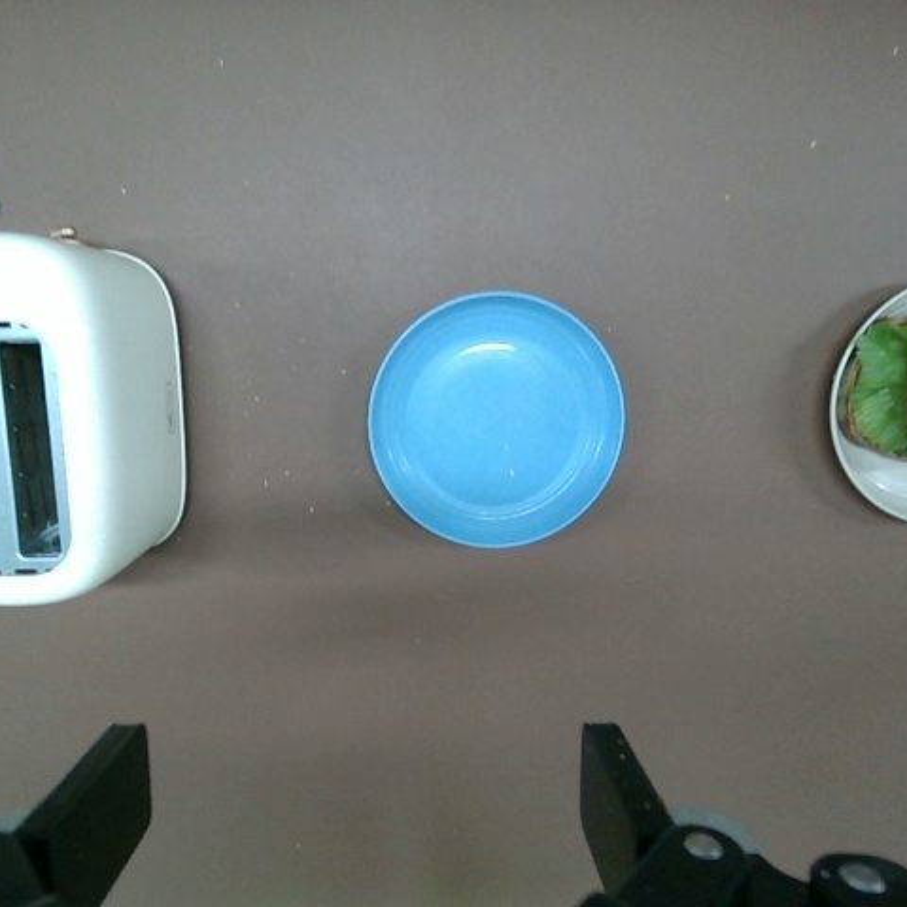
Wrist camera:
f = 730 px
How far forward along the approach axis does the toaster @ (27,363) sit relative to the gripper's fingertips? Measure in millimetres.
Close to 279 mm.

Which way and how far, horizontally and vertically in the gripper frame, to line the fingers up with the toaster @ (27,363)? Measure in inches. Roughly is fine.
Move the gripper 9 in left and 4 in up.

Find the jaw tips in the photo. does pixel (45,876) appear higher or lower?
In the photo, pixel (45,876) appears lower than the jaw tips.

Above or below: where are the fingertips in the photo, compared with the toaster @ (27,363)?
The fingertips appear below the toaster @ (27,363) in the photo.

